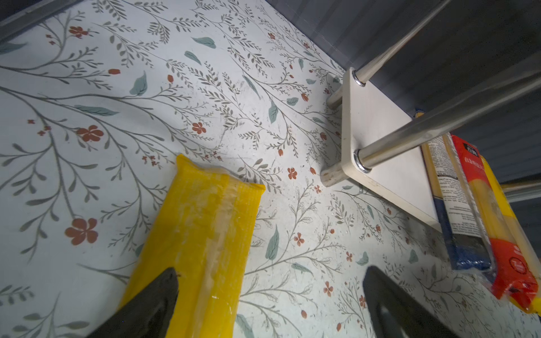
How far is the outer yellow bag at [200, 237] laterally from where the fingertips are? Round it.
Left: 0.05 m
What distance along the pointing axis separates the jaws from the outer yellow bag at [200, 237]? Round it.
0.05 m
